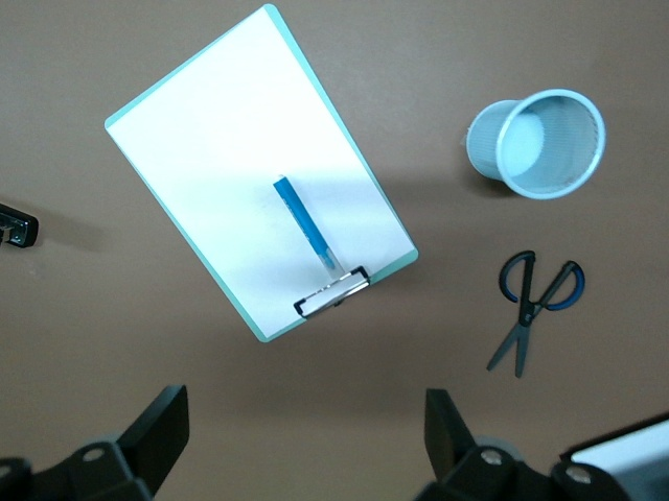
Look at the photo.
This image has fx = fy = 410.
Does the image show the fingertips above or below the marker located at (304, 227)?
The fingertips appear below the marker located at (304, 227) in the image.
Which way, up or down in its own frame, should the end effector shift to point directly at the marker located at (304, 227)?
Move the gripper up.
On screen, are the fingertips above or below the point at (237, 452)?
The fingertips appear above the point at (237, 452) in the image.
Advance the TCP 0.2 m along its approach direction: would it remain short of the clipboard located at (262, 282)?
yes
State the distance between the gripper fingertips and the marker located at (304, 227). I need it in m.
The gap is 0.297 m.
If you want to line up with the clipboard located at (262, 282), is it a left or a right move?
Looks like left.
